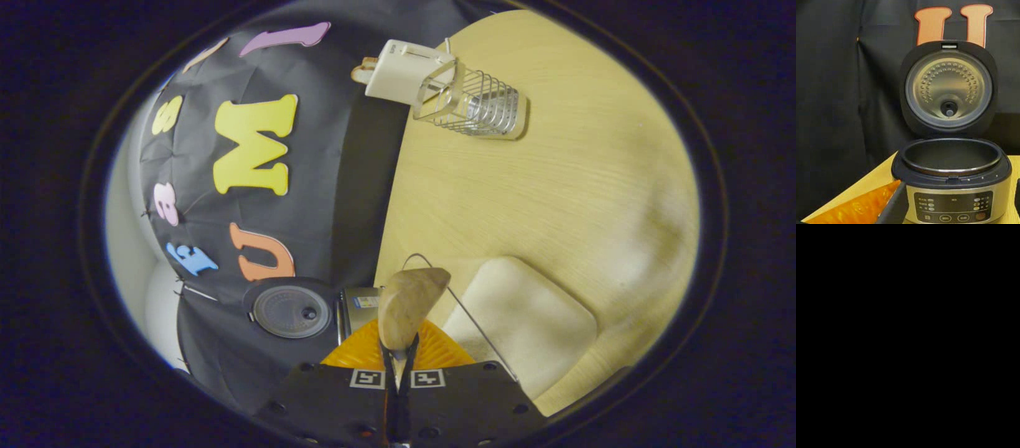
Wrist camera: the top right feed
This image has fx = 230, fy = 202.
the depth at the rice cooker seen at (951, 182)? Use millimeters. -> 304 mm
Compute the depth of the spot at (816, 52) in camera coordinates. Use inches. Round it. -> 32 in
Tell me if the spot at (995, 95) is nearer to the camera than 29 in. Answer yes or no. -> yes
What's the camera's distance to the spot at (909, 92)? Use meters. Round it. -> 0.49 m
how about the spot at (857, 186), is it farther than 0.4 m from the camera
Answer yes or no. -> yes
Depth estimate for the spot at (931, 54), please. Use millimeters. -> 436 mm
